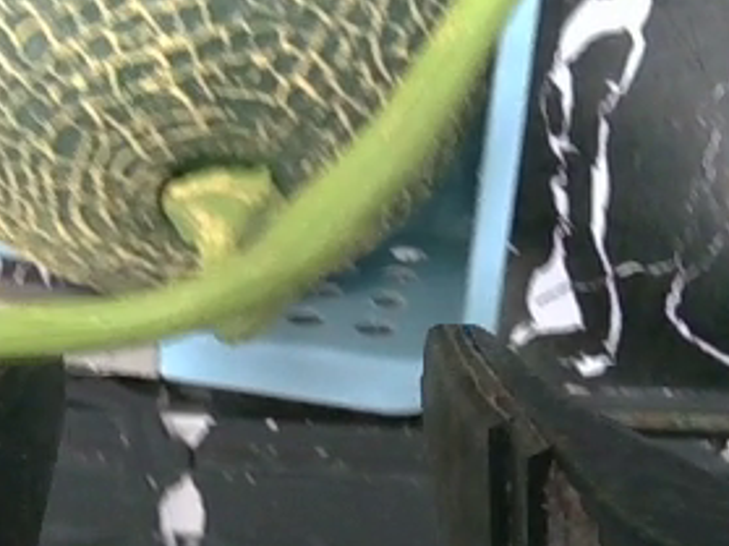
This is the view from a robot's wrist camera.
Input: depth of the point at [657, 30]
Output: Roughly 0.251 metres.
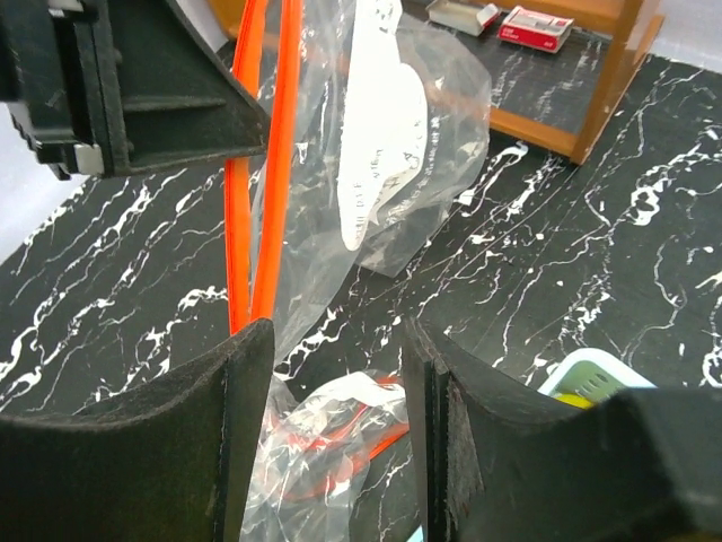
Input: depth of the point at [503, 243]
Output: Roughly 0.412 metres.
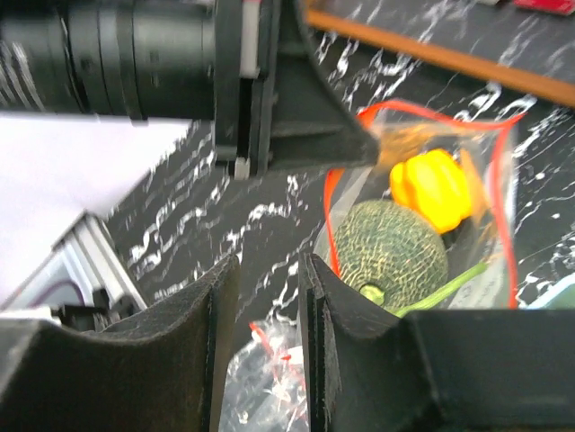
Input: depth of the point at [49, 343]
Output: Roughly 0.035 metres.
